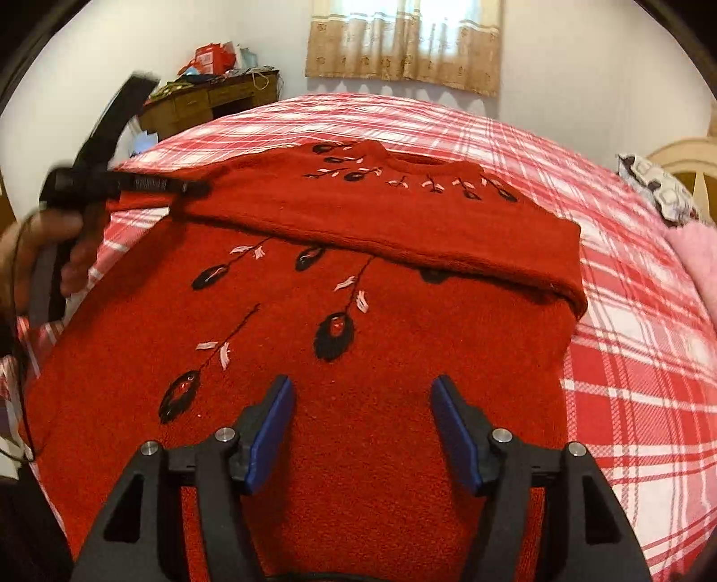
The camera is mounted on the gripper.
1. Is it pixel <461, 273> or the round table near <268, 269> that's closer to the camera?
can't see any round table
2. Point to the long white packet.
no long white packet in view
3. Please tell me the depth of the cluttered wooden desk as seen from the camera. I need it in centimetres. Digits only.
130.2
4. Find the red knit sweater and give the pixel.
<368, 323>
